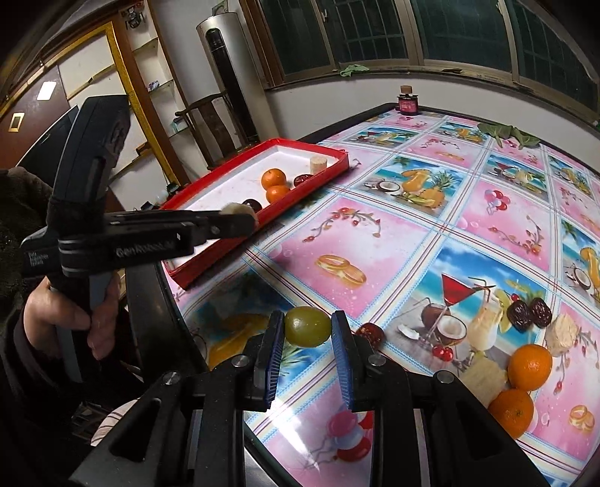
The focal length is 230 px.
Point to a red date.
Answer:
[369,332]

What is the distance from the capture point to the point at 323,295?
0.198m

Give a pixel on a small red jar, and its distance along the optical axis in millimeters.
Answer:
(408,103), 495 millimeters

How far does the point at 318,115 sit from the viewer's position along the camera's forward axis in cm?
162.1

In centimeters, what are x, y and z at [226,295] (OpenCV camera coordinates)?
(-8.2, 3.8, 22.5)

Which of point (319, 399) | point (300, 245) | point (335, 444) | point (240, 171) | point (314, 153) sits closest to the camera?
point (335, 444)

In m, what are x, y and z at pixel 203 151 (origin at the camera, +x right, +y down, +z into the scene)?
(-0.777, -0.803, 1.486)

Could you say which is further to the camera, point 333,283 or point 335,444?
point 333,283

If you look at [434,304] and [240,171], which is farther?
[240,171]

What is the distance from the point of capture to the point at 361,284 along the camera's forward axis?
196mm

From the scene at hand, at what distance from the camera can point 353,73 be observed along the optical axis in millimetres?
1165

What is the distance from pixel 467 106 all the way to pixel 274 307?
141.1 centimetres

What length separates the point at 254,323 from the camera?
194 mm

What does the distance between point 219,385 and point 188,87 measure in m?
2.180

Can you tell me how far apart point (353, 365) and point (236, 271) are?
0.195 m

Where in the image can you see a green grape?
(308, 327)

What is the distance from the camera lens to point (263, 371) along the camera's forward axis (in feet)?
0.245

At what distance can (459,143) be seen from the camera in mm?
350

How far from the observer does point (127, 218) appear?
10.2 centimetres

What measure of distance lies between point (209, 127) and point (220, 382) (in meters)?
1.833
